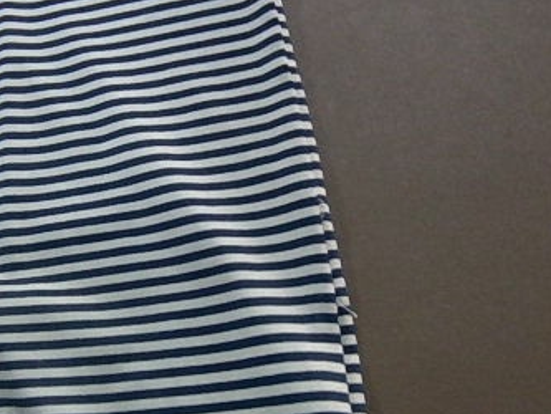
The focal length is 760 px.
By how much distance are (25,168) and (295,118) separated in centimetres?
10.1

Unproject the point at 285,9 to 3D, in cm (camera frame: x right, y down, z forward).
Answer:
(0.3, -7.2, 28.9)

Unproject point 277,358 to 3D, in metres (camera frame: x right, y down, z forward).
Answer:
(0.001, 0.048, 0.240)

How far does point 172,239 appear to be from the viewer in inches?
10.22

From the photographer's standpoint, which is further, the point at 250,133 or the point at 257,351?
the point at 250,133

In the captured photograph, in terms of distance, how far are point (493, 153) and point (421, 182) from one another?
25 millimetres

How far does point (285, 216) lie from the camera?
0.259m

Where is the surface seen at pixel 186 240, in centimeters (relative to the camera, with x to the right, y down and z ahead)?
(-3.0, 1.1, 25.8)

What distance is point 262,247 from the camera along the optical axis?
0.844 feet

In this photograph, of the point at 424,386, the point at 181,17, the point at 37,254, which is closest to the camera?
the point at 424,386

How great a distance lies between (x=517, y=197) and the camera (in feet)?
0.837

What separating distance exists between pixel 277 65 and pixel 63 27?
89mm

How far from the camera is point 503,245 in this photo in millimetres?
251

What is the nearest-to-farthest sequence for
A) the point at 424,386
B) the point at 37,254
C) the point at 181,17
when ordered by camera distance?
1. the point at 424,386
2. the point at 37,254
3. the point at 181,17

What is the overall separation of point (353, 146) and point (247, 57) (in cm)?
5.2

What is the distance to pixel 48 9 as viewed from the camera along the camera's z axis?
30.5 centimetres

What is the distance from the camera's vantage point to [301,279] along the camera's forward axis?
25.1cm

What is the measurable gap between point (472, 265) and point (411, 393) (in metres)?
0.045

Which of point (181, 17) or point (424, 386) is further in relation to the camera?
point (181, 17)

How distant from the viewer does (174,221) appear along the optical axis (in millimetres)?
261

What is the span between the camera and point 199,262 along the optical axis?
0.837 feet

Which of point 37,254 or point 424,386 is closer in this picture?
point 424,386

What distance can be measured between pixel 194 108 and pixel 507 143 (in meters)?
0.108
